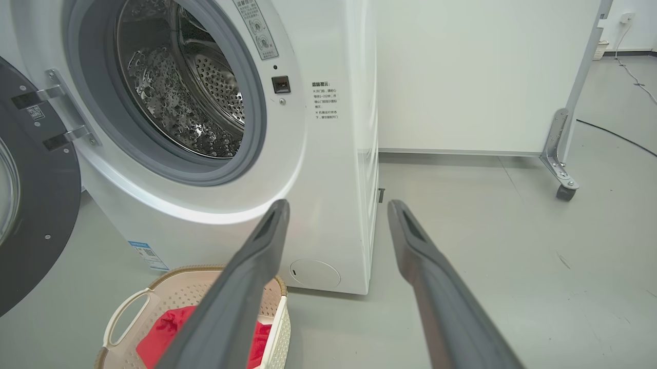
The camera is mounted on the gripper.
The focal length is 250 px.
Pixel (179, 93) appears at a camera distance of 66 centimeters.
From the viewpoint of this photo, pixel (309, 60) is 28 centimeters away.
Comparing pixel (142, 230) with pixel (540, 110), the object at greater depth is pixel (540, 110).
The Euclidean distance from pixel (540, 110) to pixel (142, 230) measures 112 centimeters.
The camera is separated from pixel (539, 277) by 54 centimeters.
From where the picture was taken, pixel (109, 179) is about 47 centimeters away.
